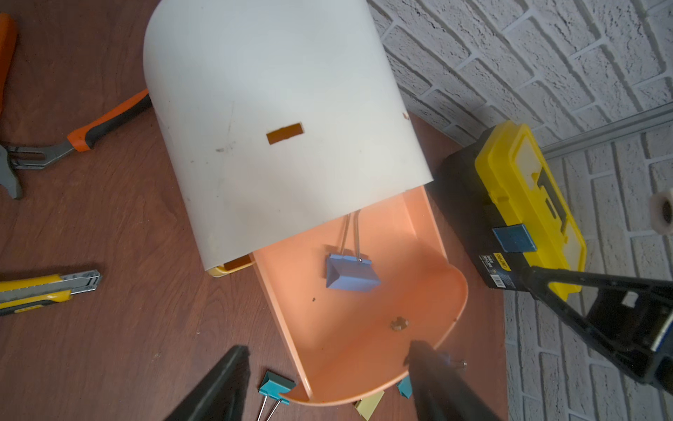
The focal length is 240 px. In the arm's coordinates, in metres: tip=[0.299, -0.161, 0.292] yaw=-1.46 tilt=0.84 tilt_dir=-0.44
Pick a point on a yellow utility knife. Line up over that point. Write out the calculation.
Yellow utility knife: at (57, 290)
Spot straight below the gripper: (273, 317)
Offset right in the image: about -0.172 m
Offset up in the image: about 0.013 m
Image right, in the arm's axes = (cos(yaw), sin(yaw)) = (cos(-1.46), sin(-1.46)) = (0.111, -0.994)
Image up, in the arm's axes = (-sin(yaw), cos(yaw)) = (0.994, 0.111)
Move = offset right * image right + offset up * image up = -0.172 * (0.111, -0.994) + 0.013 * (0.994, 0.111) = (-0.006, 0.172) m
Target = tip + move = (0.299, -0.161) + (-0.006, 0.172) = (0.293, 0.011) m
Distance to move = sqrt((-0.006)^2 + 0.172^2) = 0.172 m
Already lined up (within 0.02 m)? 0.172 >= 0.02, so no
